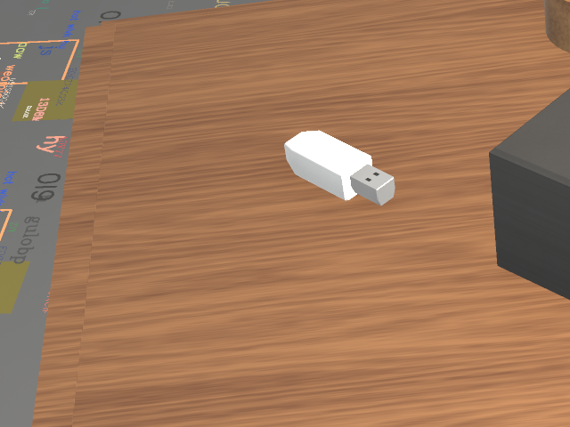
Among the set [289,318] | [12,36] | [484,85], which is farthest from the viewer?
[12,36]

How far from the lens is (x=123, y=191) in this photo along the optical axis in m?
0.572

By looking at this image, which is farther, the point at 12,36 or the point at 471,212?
the point at 12,36

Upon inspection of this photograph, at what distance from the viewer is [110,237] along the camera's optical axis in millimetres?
553

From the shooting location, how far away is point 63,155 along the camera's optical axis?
105.8 centimetres

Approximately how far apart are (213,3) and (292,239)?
0.654 m

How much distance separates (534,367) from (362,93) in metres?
0.149

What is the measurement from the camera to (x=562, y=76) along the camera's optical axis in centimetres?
59.0

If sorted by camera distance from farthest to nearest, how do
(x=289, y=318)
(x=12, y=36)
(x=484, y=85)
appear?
(x=12, y=36) > (x=484, y=85) > (x=289, y=318)

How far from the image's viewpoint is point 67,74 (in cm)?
112.9

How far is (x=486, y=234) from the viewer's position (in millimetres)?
530

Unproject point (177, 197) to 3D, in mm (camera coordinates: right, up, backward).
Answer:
(-35, 5, -565)

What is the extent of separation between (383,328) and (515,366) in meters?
0.041

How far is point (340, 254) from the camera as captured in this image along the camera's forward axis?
0.532 meters

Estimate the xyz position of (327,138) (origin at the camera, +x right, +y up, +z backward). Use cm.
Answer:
(1.4, 2.4, -56.1)

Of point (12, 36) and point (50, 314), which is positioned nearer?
point (50, 314)

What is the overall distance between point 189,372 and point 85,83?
16.2 centimetres

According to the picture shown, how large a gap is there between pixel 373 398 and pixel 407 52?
172 millimetres

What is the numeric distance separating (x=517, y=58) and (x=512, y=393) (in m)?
0.165

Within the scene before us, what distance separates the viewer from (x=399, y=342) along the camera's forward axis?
49.7cm

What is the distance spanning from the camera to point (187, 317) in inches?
20.40

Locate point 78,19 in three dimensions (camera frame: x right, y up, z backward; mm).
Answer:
(-140, 132, -1182)
